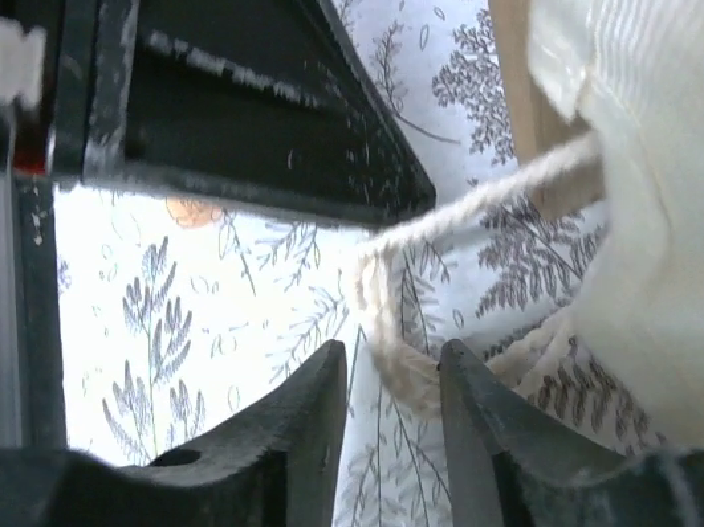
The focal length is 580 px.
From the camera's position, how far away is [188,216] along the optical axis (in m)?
0.200

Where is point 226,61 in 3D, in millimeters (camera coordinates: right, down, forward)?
(-24, -38, 112)

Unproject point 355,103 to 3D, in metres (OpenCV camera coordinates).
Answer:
(0.001, -0.036, 0.131)

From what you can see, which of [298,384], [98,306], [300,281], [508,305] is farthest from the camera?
[98,306]

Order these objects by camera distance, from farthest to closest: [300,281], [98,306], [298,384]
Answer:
1. [98,306]
2. [300,281]
3. [298,384]

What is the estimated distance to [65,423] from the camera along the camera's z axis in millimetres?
195

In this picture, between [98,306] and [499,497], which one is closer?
[499,497]

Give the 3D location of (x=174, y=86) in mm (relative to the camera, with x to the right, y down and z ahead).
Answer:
(-32, -32, 109)

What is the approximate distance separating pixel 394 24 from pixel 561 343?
0.391 feet

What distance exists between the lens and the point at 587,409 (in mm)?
138

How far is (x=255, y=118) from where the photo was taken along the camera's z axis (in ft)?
0.389

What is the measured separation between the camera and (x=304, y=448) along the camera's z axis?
0.090 meters

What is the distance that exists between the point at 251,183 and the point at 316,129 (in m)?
0.020

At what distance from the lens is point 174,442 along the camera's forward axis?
17.6cm

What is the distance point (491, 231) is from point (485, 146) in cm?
2.7

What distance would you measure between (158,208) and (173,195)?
0.331 ft

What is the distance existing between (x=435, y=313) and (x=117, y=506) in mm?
126

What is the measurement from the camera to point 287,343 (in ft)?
0.567

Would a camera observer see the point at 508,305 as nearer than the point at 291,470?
No

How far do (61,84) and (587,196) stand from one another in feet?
0.399

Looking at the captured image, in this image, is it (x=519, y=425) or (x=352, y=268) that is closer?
(x=519, y=425)

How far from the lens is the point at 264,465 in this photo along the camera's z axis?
7.1 centimetres

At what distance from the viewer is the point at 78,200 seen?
22.0cm
